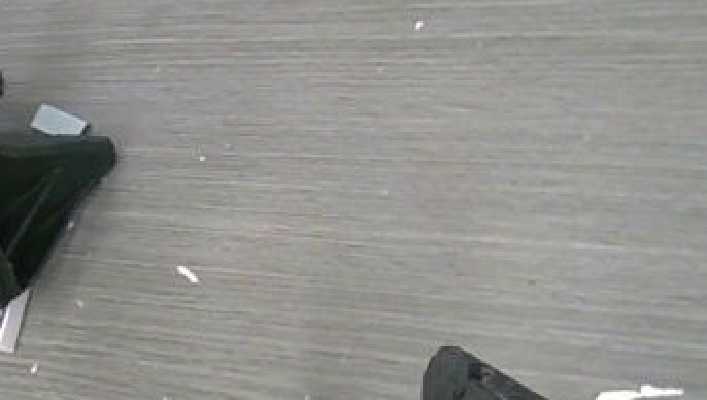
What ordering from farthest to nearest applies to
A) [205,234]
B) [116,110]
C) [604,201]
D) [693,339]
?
[116,110]
[205,234]
[604,201]
[693,339]

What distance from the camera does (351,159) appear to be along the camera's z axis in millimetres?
360

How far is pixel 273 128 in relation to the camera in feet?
1.216

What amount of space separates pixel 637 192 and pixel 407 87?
0.094 metres

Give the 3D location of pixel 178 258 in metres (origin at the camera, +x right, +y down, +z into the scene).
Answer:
(-0.072, 0.024, 0.357)

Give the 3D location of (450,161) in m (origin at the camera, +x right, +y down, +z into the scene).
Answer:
(0.035, -0.014, 0.352)

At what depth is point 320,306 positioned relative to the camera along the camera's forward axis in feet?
1.116

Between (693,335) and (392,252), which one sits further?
(392,252)

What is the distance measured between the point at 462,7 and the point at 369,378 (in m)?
0.154

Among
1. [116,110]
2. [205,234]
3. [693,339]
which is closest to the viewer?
[693,339]

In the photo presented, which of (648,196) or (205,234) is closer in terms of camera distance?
(648,196)

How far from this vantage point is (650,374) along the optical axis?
0.313 metres

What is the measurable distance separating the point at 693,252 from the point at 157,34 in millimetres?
234

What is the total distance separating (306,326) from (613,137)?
131 mm

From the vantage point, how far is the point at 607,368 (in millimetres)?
316

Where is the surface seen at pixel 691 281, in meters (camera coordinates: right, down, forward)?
(0.111, 0.028, 0.322)

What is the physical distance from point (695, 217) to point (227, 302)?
16.9cm

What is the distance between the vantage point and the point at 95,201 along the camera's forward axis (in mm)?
373

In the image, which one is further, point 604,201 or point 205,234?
point 205,234

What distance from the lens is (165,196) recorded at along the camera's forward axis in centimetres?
36.8

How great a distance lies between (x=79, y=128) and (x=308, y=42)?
0.106 meters

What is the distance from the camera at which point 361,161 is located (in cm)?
35.8

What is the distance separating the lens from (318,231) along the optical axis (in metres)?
0.351
